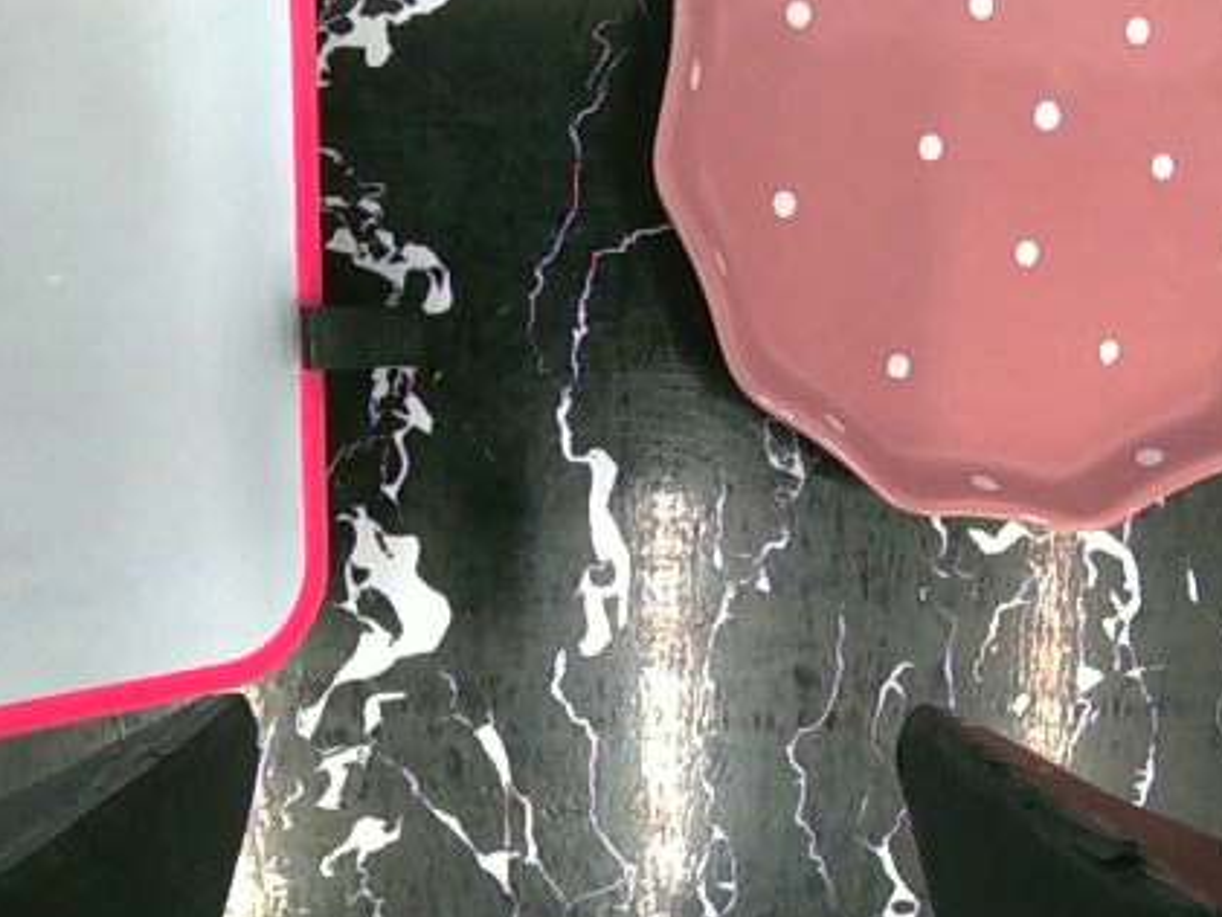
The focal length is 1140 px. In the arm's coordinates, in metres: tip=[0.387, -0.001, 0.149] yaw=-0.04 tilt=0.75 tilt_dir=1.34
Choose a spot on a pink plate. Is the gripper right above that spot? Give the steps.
Pink plate: at (1037, 169)
Going straight down, the gripper lands at: (490, 590)
Gap right in the picture ≈ 0.134 m
Gap up in the picture ≈ 0.104 m
Picture right, in the arm's axes = (cos(yaw), sin(yaw)) = (cos(-0.04), sin(-0.04)) = (0.999, -0.040)
Picture up, in the arm's axes = (-sin(yaw), cos(yaw)) = (0.040, 0.999)
Move = gap right × picture right + gap up × picture up = 0.134 × (0.999, -0.040) + 0.104 × (0.040, 0.999) = (0.138, 0.099) m
New position = tip + move = (0.387, -0.001) + (0.138, 0.099) = (0.525, 0.098) m
Distance to move = √(0.138² + 0.099²) = 0.170 m
Lined up (within 0.02 m)? 0.170 ≥ 0.02, so no
